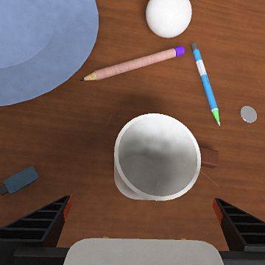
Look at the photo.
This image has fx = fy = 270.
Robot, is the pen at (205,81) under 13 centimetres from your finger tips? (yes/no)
No
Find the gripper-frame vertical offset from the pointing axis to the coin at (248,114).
Offset is 1.2 centimetres up.
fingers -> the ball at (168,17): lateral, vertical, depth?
Looks like 3.0 centimetres to the right, 12.6 centimetres up and 18.6 centimetres forward.
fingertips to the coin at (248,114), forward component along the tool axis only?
18.0 centimetres.
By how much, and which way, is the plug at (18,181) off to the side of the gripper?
About 11.5 centimetres to the left.
